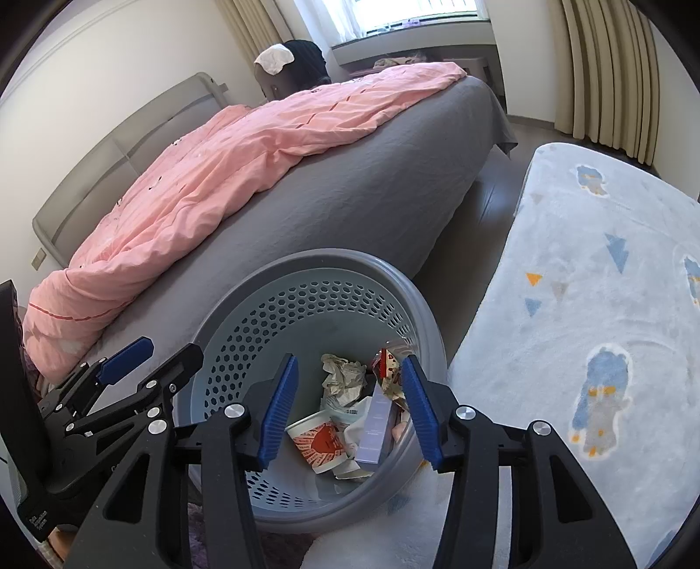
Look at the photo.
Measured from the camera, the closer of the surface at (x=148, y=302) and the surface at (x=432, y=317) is the surface at (x=432, y=317).
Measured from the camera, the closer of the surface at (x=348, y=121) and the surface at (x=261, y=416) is the surface at (x=261, y=416).
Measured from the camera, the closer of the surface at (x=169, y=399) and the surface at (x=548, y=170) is the surface at (x=169, y=399).
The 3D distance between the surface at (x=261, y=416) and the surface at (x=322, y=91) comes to 100.3 centimetres.
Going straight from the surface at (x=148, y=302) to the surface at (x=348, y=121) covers 47.1 centimetres.
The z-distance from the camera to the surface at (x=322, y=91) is 74.5 centimetres.
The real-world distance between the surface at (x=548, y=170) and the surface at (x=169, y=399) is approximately 46.3 centimetres.
